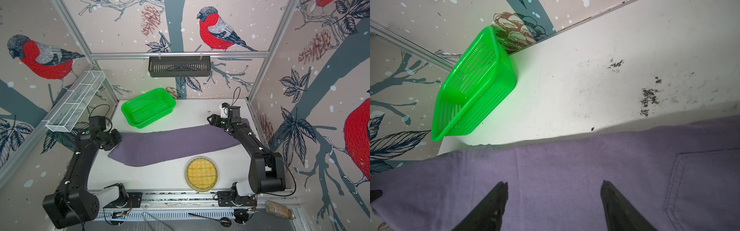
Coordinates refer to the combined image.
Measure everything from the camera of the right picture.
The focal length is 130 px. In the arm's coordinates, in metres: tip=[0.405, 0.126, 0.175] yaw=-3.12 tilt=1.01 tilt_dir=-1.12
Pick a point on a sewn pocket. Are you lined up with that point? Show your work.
Sewn pocket: at (699, 180)
Spot straight below the gripper: (605, 179)
Gap right in the picture ≈ 0.115 m
Gap up in the picture ≈ 0.002 m
Picture right, in the arm's axes = (cos(yaw), sin(yaw)) = (cos(-3.12), sin(-3.12)) = (-1.000, -0.022)
Picture up, in the arm's axes = (-sin(yaw), cos(yaw)) = (0.022, -1.000)
Move = gap right × picture right + gap up × picture up = 0.115 × (-1.000, -0.022) + 0.002 × (0.022, -1.000) = (-0.115, -0.005) m
New position = tip + move = (0.405, 0.126) + (-0.115, -0.005) = (0.290, 0.121) m
Distance to move = √((-0.115)² + (-0.005)²) = 0.115 m
Lined up (within 0.02 m)? 0.115 ≥ 0.02, so no
